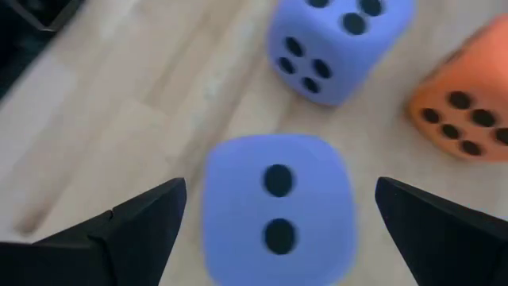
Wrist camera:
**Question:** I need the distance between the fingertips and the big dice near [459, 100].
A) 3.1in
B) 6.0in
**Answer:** B) 6.0in

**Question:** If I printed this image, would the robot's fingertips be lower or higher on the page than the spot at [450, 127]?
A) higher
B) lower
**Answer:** B) lower

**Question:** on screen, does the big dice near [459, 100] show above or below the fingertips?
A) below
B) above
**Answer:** B) above

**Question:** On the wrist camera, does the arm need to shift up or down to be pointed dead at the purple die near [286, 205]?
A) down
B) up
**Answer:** A) down

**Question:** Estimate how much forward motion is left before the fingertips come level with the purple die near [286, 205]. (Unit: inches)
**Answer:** 0.4in

